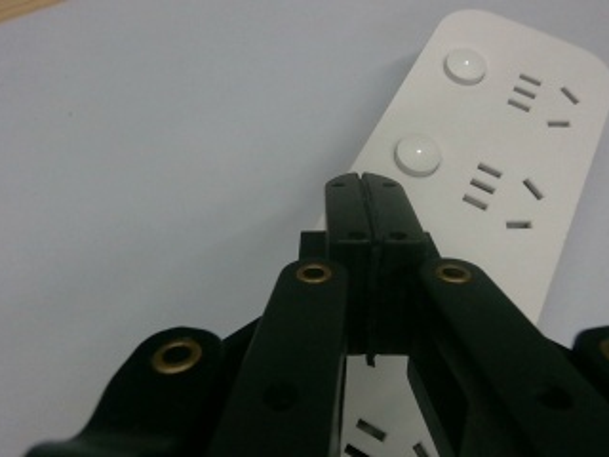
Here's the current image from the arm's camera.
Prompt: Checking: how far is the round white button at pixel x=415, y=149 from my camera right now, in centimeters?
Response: In camera coordinates, the round white button at pixel x=415, y=149 has a depth of 13 centimeters.

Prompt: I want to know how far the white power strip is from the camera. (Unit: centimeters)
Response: The distance from the camera to the white power strip is 14 centimeters.

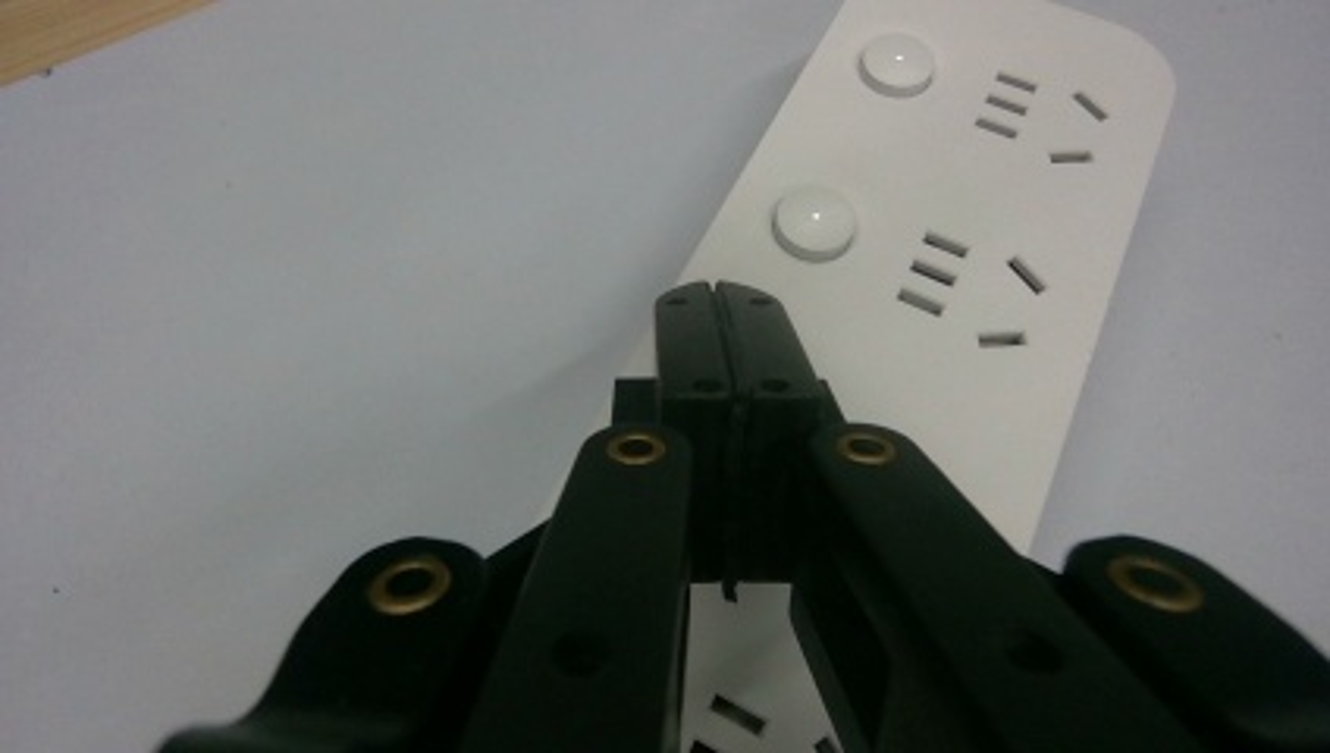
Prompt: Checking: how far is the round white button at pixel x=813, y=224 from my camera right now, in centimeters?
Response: In camera coordinates, the round white button at pixel x=813, y=224 has a depth of 12 centimeters.

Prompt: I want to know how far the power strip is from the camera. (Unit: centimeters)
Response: The distance from the camera to the power strip is 12 centimeters.

